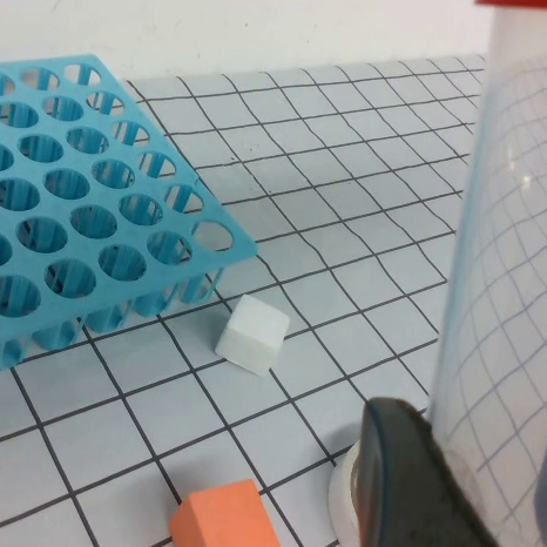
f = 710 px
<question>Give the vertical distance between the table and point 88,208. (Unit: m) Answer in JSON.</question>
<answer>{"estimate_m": 0.048}</answer>
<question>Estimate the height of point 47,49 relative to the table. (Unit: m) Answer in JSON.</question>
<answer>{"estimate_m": 0.034}</answer>
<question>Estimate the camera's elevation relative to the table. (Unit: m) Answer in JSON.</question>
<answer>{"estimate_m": 0.331}</answer>
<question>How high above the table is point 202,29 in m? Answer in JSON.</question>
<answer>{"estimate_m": 0.049}</answer>
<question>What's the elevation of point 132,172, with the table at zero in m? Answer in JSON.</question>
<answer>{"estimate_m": 0.050}</answer>
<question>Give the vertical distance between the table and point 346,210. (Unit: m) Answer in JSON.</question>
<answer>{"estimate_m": 0.000}</answer>
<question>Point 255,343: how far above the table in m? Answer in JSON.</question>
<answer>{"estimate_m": 0.024}</answer>
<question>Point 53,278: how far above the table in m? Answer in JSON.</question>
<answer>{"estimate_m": 0.035}</answer>
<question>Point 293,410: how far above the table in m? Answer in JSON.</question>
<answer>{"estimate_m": 0.000}</answer>
